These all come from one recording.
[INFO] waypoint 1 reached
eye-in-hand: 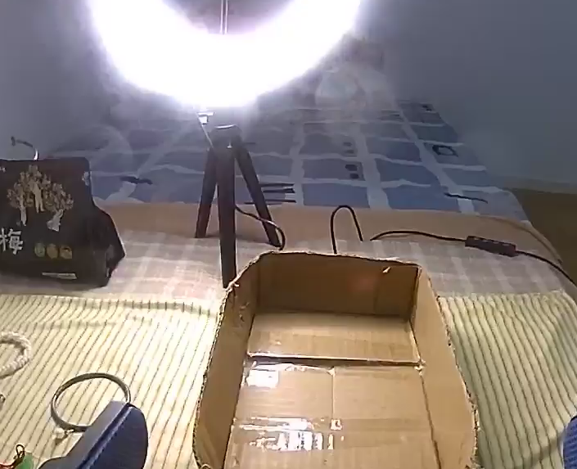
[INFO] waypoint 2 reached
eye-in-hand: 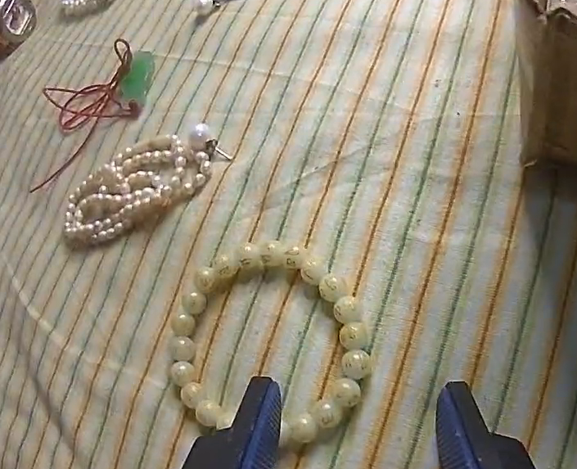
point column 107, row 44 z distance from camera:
8.7 inches
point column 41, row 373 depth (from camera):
6.6 inches
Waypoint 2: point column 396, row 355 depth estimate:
5.0 inches
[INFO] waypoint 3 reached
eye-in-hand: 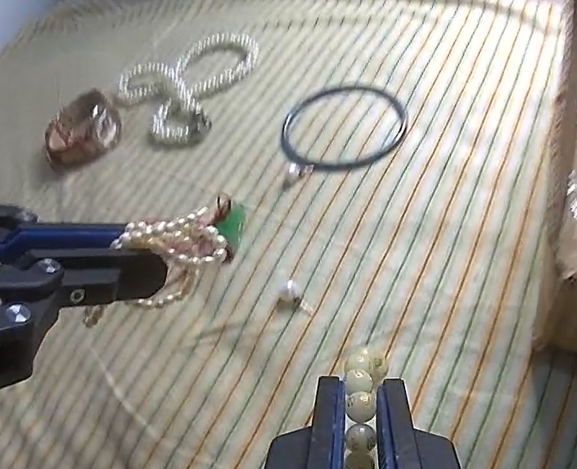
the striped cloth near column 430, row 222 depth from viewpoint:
8.9 inches
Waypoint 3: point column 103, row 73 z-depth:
15.3 inches
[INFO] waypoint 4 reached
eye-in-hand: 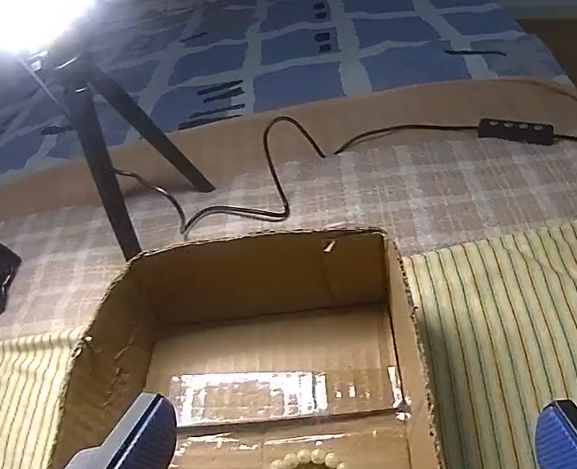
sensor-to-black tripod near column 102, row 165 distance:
14.5 inches
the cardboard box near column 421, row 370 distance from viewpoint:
8.0 inches
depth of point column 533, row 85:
19.2 inches
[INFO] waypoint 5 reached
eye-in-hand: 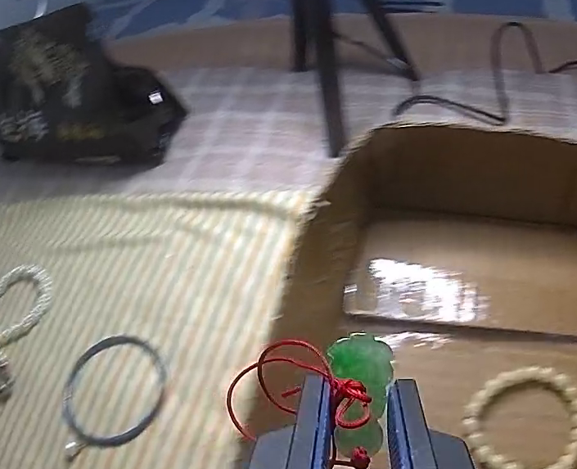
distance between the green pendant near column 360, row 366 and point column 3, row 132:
18.0 inches
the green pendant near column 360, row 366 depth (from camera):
4.8 inches
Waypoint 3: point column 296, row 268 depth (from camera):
9.2 inches
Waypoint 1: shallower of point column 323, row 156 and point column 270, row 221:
point column 270, row 221
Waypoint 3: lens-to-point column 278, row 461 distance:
3.5 inches
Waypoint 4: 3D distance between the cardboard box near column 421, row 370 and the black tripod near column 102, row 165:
11.1 inches
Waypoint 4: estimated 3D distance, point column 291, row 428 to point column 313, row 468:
1.1 inches
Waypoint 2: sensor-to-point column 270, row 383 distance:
4.5 inches
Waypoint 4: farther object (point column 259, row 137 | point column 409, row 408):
point column 259, row 137
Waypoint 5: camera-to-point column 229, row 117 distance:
16.6 inches
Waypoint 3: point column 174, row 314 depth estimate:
9.4 inches
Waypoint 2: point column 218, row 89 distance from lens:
7.2 inches
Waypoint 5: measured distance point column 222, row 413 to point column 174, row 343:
2.2 inches
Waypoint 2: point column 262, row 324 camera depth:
5.7 inches
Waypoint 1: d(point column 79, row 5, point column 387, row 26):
41.3 inches
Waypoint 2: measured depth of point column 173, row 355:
5.8 inches
